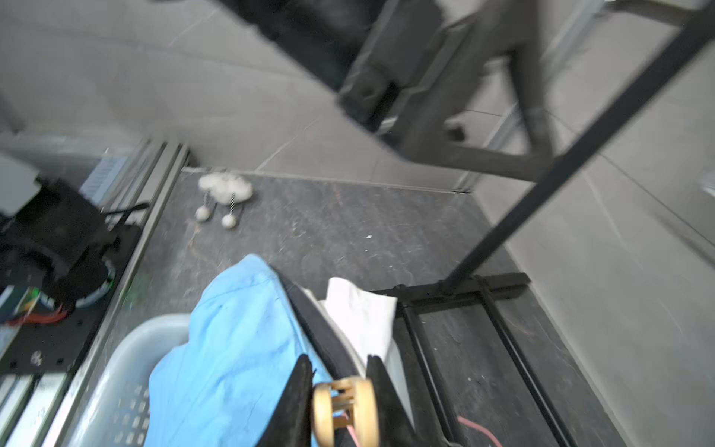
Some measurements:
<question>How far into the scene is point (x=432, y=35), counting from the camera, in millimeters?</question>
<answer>87 millimeters</answer>
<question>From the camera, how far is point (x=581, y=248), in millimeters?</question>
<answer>453 millimeters</answer>
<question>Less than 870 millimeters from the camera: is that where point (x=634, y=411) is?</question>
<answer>Yes</answer>
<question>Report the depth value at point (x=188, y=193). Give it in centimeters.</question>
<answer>46.6 centimeters</answer>
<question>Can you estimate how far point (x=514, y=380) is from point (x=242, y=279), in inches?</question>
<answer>16.7 inches</answer>
